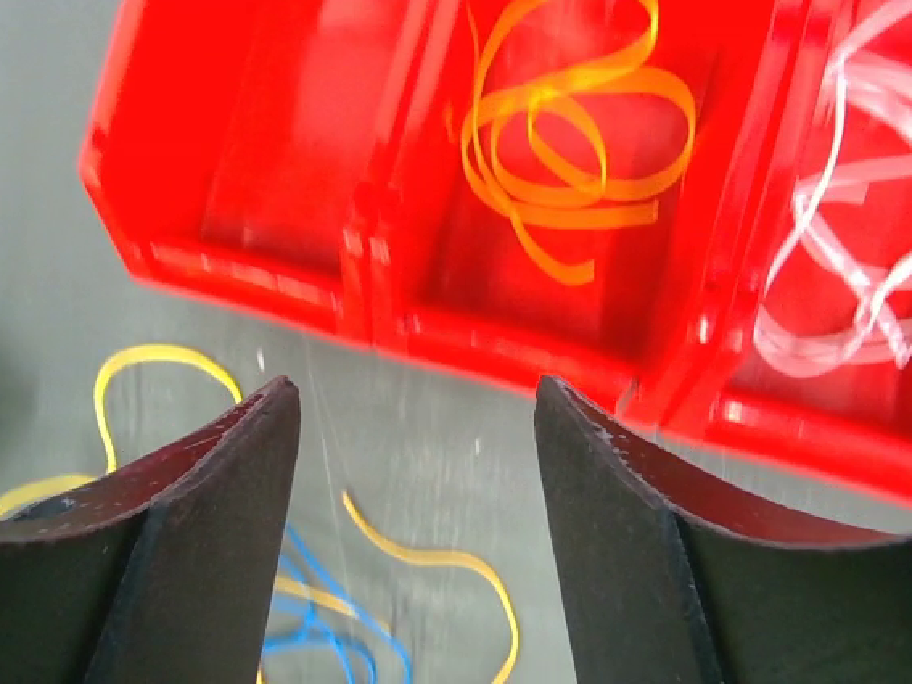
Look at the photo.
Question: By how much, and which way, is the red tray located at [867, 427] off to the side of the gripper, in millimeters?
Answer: It comes to 176mm to the right.

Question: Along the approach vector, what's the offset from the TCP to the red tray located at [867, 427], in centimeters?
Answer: Estimated 4.0cm.

